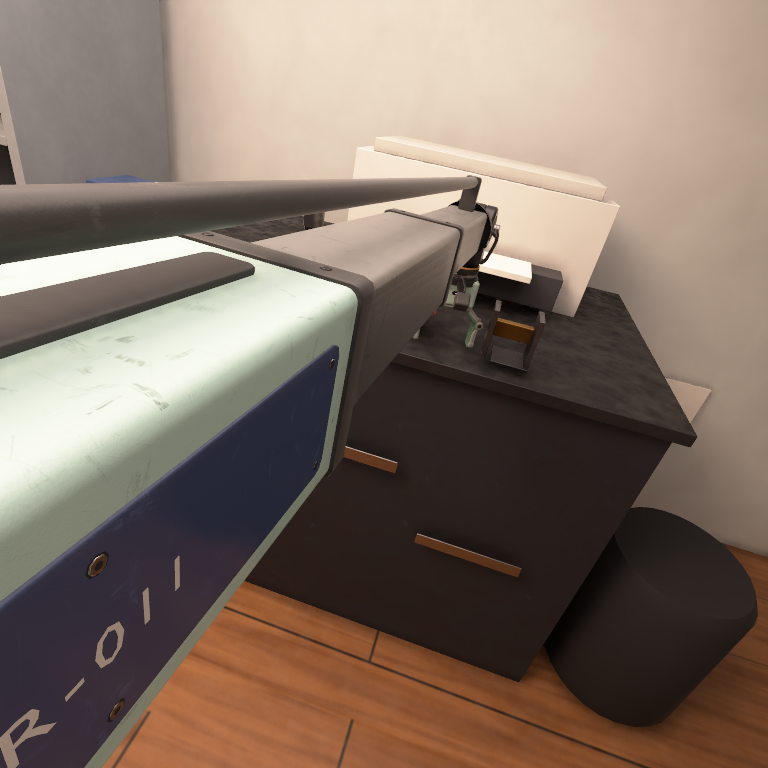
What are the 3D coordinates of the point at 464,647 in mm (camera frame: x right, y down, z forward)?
(216, 706, 1245)

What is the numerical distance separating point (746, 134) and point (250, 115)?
4.850 feet

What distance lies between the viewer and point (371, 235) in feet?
1.052

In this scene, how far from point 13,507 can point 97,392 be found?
2.8cm

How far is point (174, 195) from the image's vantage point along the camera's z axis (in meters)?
0.128

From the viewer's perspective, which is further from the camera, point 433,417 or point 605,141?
point 605,141

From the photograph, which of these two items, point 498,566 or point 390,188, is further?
point 498,566

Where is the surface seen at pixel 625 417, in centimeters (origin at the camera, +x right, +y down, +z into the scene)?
(41.6, 5.8, 80.2)

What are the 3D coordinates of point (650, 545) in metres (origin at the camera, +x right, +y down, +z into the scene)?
(0.658, 0.398, 1.147)

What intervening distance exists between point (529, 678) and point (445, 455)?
77.4 cm

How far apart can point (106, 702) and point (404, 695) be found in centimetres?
130.5

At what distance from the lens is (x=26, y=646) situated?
7.2 centimetres

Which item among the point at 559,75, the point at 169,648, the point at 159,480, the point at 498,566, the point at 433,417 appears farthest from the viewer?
the point at 559,75

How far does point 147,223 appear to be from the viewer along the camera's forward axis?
11.9cm

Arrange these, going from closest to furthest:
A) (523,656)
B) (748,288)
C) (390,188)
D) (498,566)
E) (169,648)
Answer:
(169,648) → (390,188) → (498,566) → (523,656) → (748,288)

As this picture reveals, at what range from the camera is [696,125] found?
127.3cm

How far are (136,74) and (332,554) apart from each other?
1.538 m

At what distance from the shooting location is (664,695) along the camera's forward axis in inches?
43.98

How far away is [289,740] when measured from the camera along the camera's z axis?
1.057 m

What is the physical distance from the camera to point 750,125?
124.4 cm

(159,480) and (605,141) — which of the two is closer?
(159,480)

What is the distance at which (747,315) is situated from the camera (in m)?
1.459

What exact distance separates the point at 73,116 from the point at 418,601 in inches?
62.78
